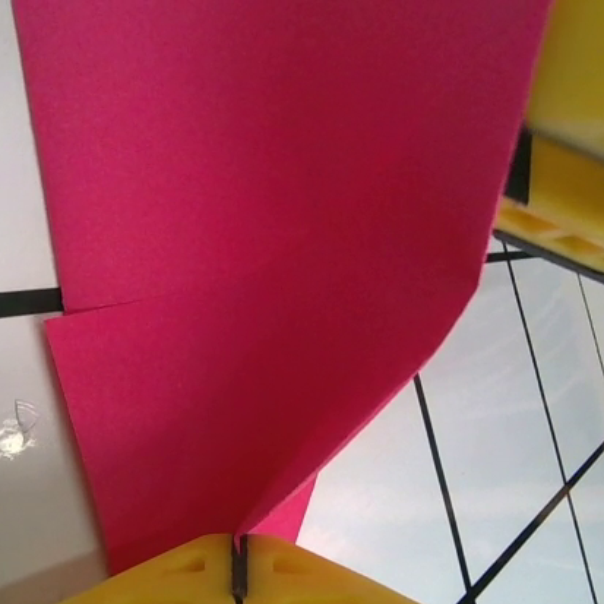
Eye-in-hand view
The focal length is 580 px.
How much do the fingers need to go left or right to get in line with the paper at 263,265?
Right: 0.5cm.
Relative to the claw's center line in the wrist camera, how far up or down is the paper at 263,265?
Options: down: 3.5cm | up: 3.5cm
up: 3.5cm
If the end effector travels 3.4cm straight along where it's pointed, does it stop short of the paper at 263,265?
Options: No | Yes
Yes
